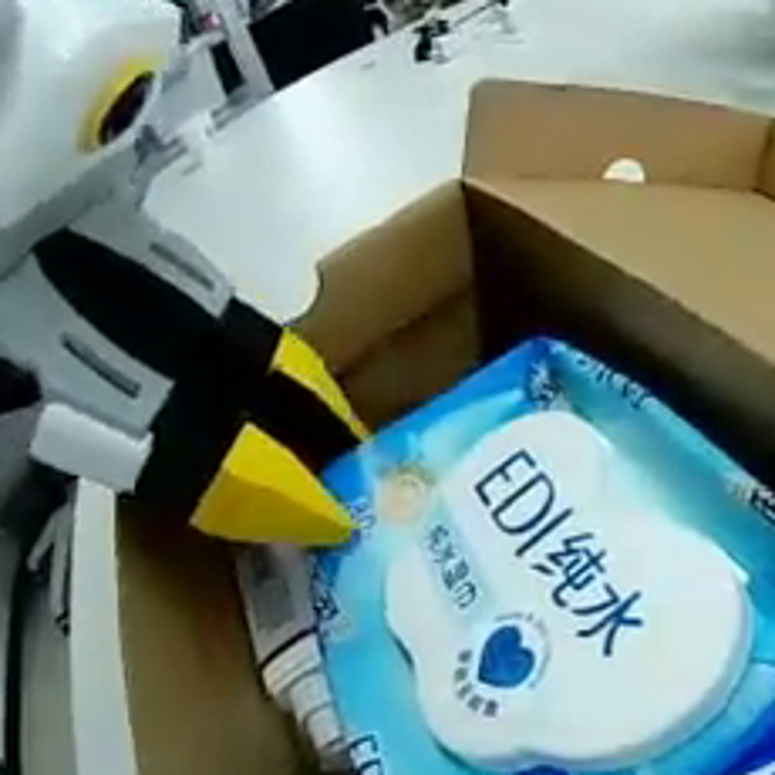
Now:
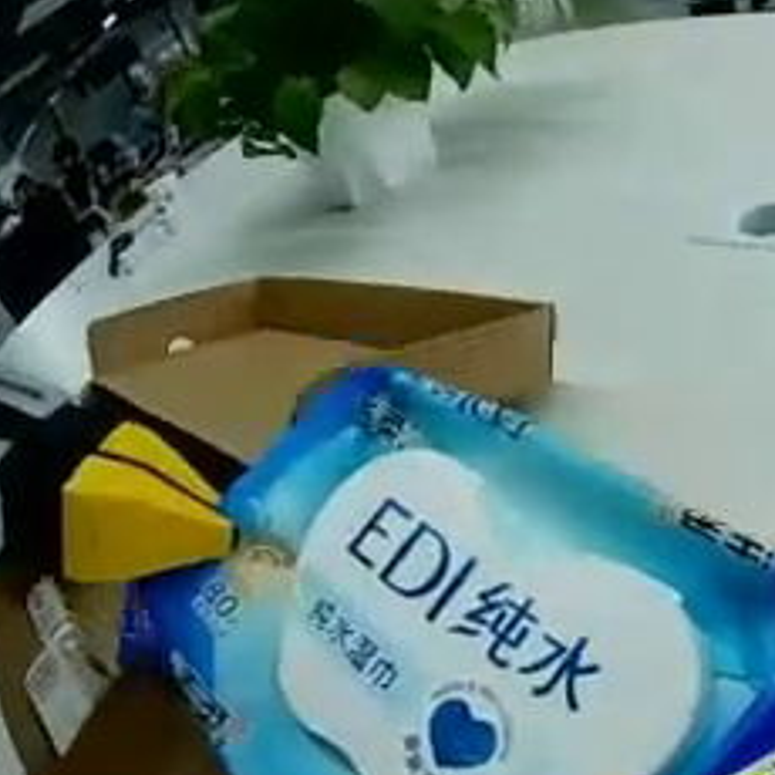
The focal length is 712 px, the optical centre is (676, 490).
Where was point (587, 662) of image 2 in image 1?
moved
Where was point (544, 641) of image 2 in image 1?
moved
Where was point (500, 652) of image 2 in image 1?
moved
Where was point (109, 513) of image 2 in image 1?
moved
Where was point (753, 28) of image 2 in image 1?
out of view
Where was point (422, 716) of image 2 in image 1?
moved
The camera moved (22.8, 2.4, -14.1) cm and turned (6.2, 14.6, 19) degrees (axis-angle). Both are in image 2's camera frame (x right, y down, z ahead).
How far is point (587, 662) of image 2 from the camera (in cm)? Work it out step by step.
Same point in image 1: it moved, so can't triangulate
Depth by eye ≈ 13.9 cm
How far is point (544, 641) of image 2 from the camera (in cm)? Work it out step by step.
Same point in image 1: it moved, so can't triangulate
Depth by eye ≈ 14.3 cm
